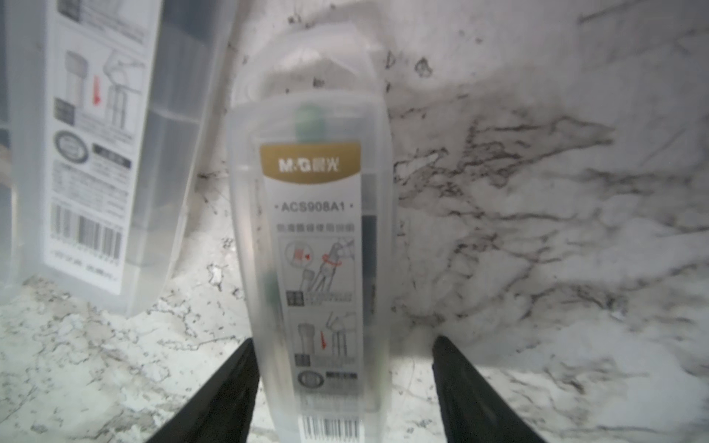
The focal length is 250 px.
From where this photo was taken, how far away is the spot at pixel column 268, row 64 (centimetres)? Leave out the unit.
7.2
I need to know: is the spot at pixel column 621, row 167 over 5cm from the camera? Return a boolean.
true
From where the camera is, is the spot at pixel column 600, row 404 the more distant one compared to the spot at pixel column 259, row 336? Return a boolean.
true
